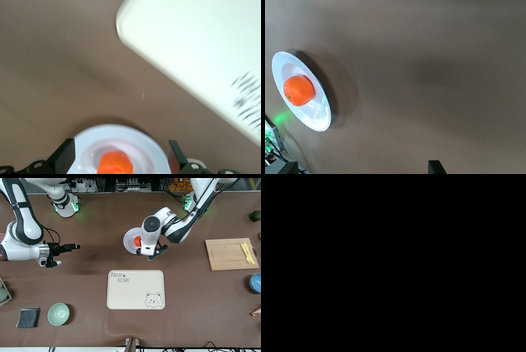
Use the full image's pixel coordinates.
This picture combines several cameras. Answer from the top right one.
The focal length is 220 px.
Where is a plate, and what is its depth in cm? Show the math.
Pixel: (317, 114)
Endpoints: (277, 53), (326, 129)
Size in the image = √((326 - 277)² + (129 - 53)²) = 90 px
True size ≈ 21.3 cm
Depth = focal length · true size / size in the image = 220 · 21.3 / 90 = 52.1 cm
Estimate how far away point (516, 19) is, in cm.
21.9
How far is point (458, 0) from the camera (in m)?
0.246
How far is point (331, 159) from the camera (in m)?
0.697
